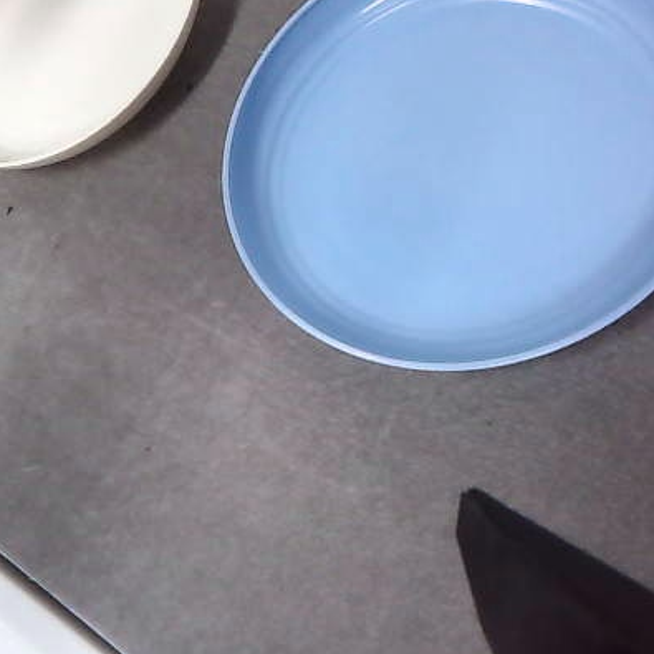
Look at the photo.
range to the white plate @ (50, 42) from gripper tips ... 38.9 centimetres
